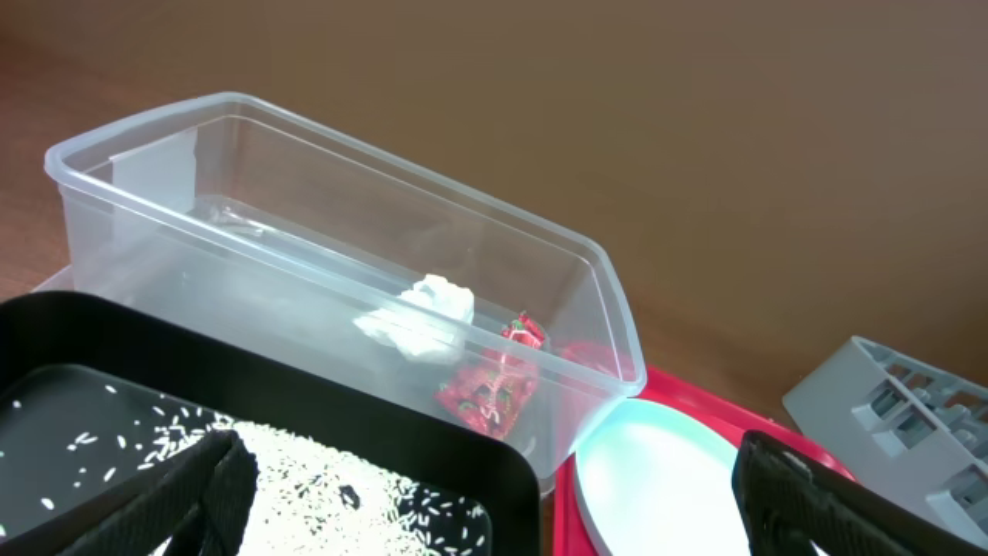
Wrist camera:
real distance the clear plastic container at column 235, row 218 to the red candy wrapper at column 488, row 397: 272 millimeters
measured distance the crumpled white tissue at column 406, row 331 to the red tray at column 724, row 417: 354 millimeters
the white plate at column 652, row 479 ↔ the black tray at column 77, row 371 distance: 357 millimeters
